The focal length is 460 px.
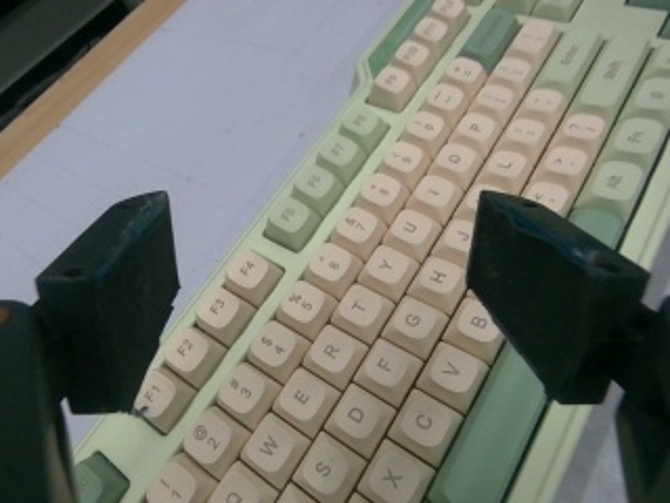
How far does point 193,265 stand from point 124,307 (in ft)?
0.524

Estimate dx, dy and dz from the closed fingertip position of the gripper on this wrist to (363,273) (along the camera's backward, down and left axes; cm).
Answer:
(-6.5, 1.3, -1.4)

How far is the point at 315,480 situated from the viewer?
13.9 cm

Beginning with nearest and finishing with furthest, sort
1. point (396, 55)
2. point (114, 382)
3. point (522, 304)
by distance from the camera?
point (114, 382)
point (522, 304)
point (396, 55)

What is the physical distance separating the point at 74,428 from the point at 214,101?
21.5 centimetres

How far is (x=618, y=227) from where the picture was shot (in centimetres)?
16.6

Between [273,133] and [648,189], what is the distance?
188mm

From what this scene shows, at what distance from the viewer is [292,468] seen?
0.145 m

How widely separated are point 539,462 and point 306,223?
0.114m

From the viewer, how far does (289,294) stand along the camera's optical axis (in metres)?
0.170

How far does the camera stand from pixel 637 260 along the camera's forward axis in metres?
0.165

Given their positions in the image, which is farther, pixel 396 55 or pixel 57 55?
pixel 57 55

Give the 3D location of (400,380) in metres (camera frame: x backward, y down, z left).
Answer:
(-0.151, 0.042, -0.021)

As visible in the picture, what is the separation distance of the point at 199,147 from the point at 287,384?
0.597 ft

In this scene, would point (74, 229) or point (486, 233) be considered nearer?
point (486, 233)

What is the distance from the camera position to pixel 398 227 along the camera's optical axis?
180 millimetres

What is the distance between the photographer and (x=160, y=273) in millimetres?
95

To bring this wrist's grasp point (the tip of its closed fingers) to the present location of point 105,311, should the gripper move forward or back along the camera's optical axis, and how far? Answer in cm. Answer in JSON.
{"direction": "back", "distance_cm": 3.7}

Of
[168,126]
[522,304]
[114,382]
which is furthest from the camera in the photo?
[168,126]

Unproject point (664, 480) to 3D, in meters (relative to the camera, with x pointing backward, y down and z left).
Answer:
(-0.063, 0.030, -0.043)

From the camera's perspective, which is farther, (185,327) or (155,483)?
(185,327)

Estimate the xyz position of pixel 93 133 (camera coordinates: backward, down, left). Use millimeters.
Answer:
(-318, -87, 177)

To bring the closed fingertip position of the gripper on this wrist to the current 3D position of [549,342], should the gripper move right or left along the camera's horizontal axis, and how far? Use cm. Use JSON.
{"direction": "right", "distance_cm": 4.4}

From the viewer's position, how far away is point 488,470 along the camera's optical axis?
134 mm

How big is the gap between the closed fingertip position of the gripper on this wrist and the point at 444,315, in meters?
0.074

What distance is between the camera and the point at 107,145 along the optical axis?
30.6 centimetres

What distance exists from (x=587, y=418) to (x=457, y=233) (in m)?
0.072
